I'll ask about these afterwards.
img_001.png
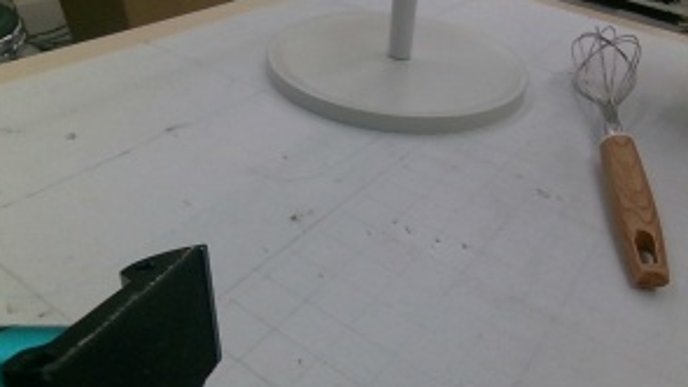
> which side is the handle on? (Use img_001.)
right
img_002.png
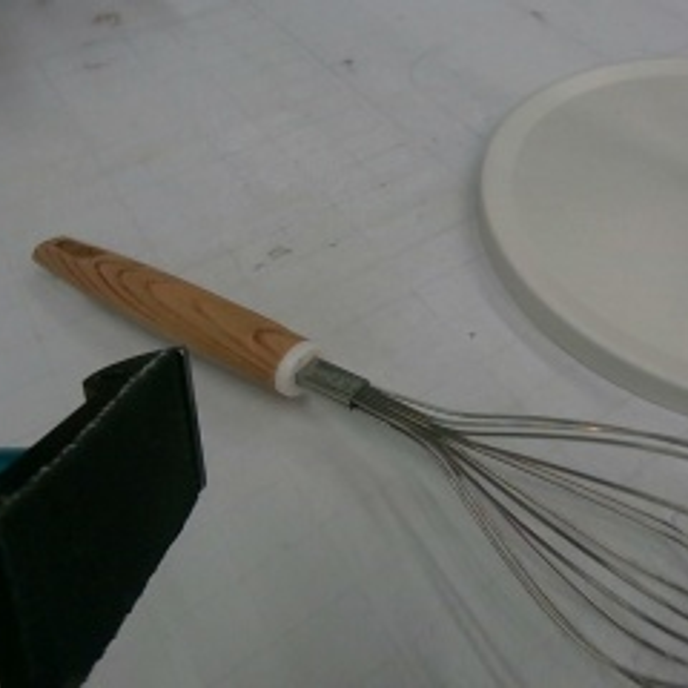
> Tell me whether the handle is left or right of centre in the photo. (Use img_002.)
left
